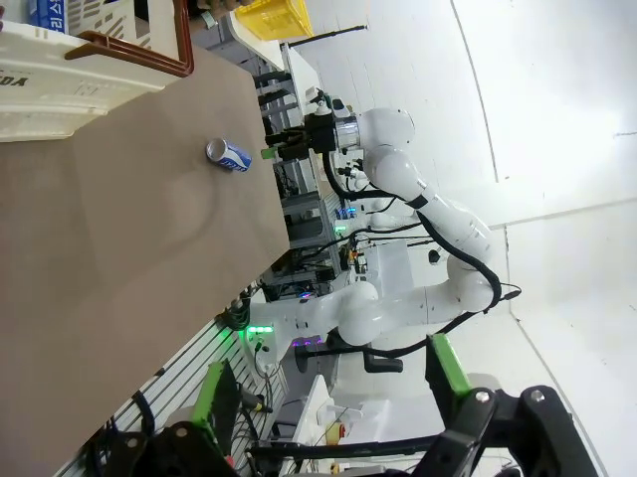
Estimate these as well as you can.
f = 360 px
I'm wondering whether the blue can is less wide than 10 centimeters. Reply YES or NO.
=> YES.
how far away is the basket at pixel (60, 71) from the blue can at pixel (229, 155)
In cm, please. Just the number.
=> 55.2
